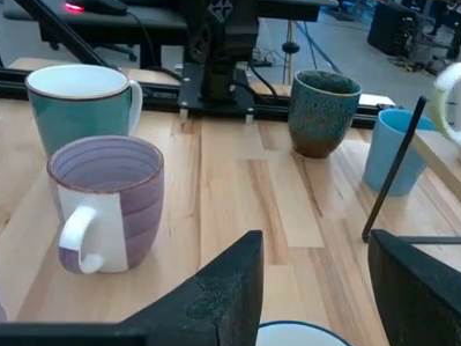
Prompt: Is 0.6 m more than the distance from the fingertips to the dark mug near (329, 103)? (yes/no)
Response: Yes

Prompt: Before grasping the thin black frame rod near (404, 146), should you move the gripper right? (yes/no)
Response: Yes

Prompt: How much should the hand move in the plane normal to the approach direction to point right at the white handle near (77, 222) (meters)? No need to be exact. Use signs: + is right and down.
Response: [-0.16, 0.07]

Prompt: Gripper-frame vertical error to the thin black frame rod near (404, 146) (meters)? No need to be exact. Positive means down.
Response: 0.04

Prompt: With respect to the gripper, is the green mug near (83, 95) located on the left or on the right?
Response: left

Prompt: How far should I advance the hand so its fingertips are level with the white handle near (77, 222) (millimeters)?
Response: 143

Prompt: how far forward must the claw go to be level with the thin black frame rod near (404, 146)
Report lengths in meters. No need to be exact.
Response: 0.26

